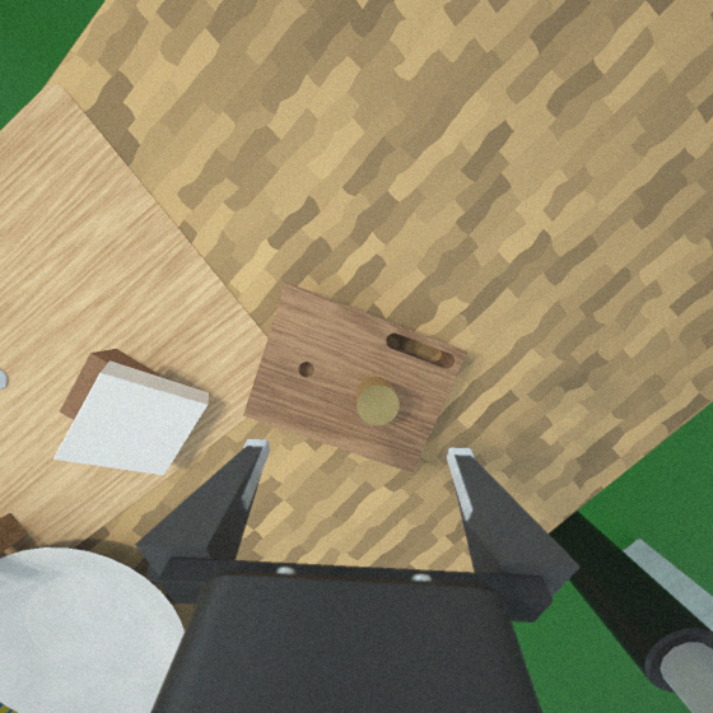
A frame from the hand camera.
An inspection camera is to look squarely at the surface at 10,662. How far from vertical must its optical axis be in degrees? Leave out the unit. 21
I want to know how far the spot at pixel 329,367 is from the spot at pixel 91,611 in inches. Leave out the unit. 15
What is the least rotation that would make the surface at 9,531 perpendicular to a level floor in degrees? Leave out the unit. 0
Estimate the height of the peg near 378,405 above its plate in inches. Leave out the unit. 1
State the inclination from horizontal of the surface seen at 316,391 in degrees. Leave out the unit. 0
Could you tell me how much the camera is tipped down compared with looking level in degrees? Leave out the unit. 80
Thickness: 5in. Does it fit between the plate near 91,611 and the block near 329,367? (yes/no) Yes.
